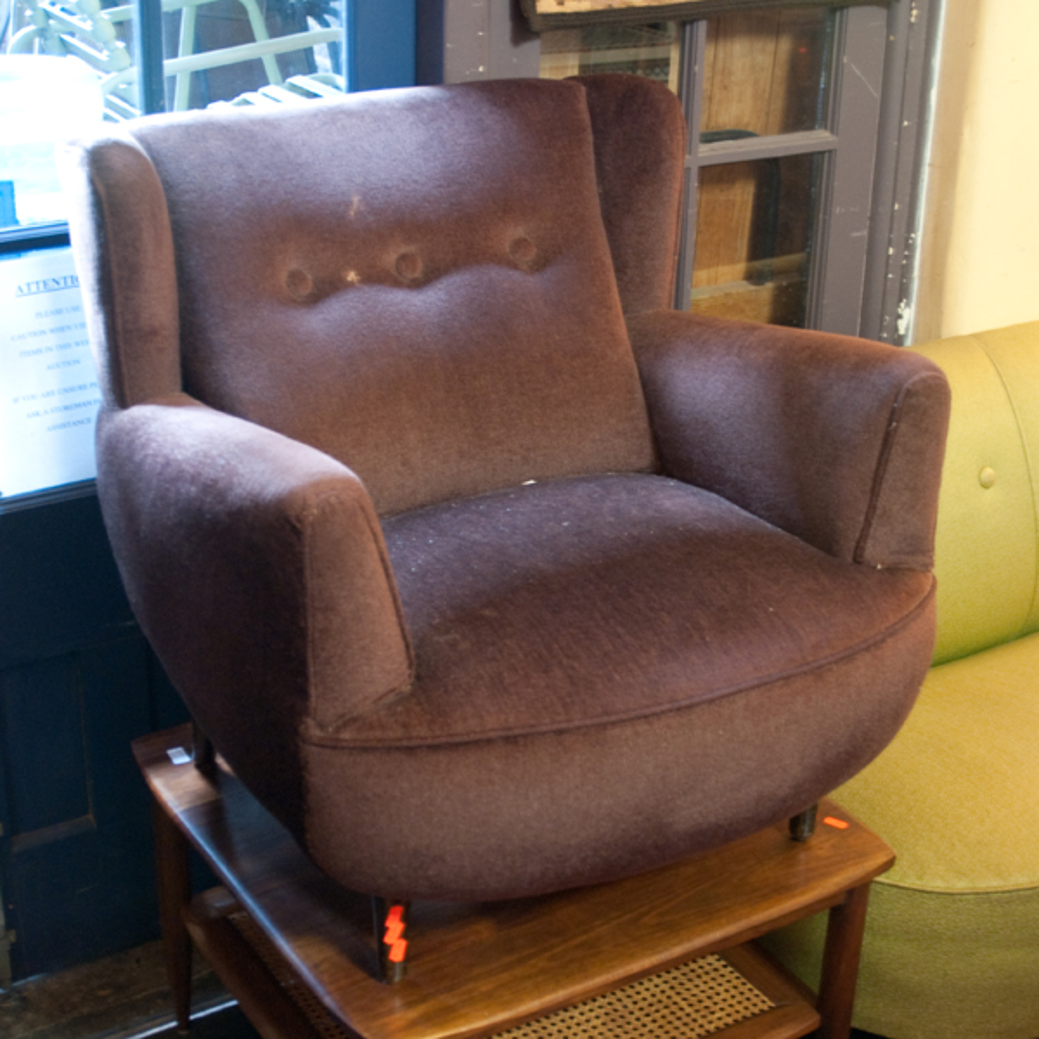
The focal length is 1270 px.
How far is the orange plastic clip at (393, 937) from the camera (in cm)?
99.2
